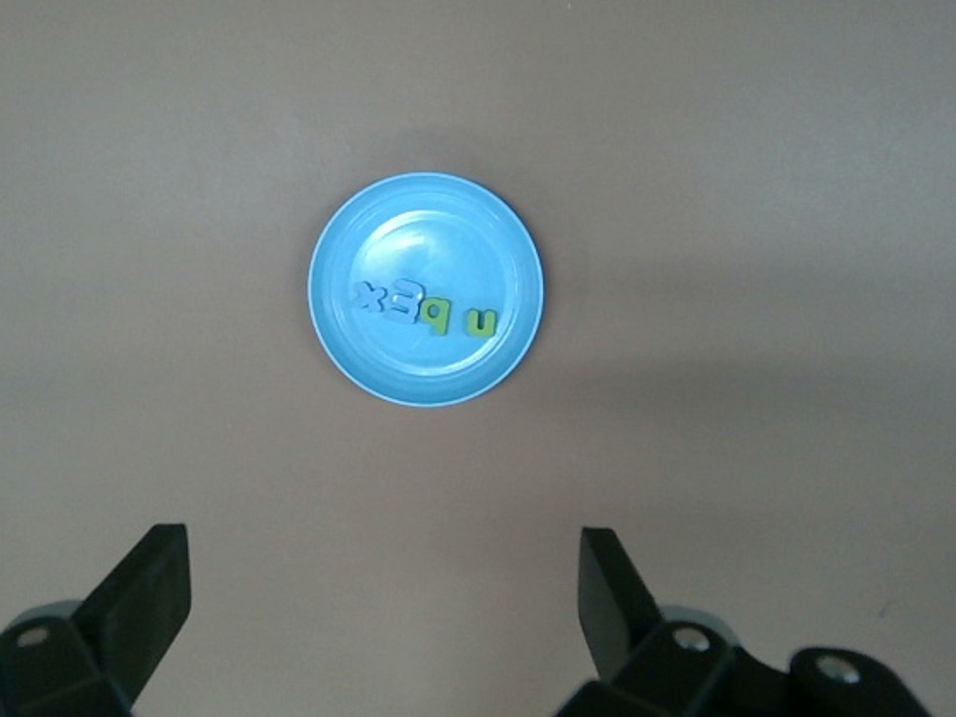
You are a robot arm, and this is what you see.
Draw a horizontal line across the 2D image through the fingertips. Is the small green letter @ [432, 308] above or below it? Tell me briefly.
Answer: In the 2D image, the small green letter @ [432, 308] is above the fingertips.
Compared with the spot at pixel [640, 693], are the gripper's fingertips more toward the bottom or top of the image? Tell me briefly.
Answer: The gripper's fingertips are nearer the top of the image than the spot at pixel [640, 693].
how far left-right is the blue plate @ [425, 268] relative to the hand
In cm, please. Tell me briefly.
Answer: Close to 1.0 cm right.
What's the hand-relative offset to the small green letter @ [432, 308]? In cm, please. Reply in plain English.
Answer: To get to the small green letter @ [432, 308]: 1.6 cm right, 3.1 cm up and 41.9 cm forward.
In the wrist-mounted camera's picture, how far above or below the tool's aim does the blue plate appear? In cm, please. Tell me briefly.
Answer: Nudge it 6.5 cm up.
